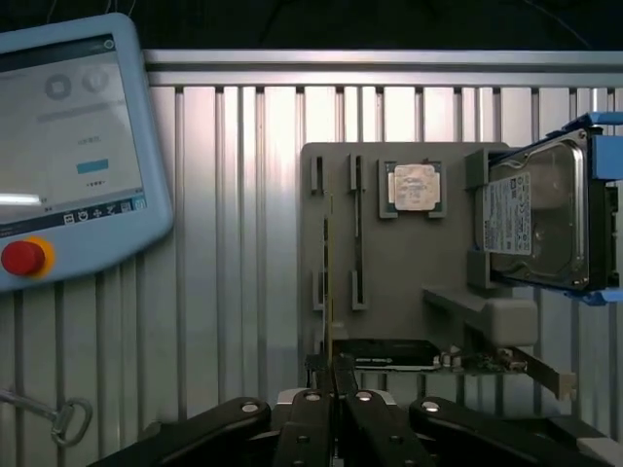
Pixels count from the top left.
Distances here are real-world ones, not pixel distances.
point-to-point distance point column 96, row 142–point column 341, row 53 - 24.8 cm
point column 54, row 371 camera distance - 37.3 cm
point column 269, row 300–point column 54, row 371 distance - 22.2 cm
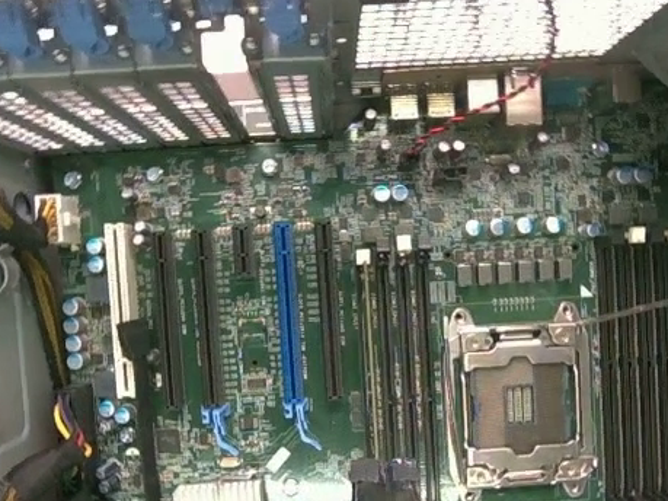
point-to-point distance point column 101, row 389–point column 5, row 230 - 9.9 cm
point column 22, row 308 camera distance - 27.0 cm
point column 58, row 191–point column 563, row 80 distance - 25.8 cm
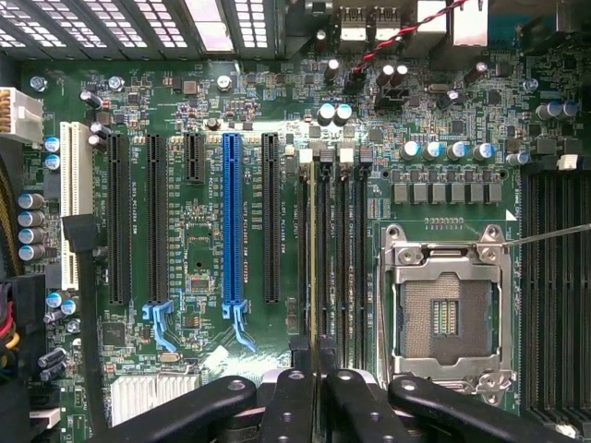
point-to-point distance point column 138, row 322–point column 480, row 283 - 19.0 cm
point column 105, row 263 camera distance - 19.8 cm
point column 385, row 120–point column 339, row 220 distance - 6.1 cm
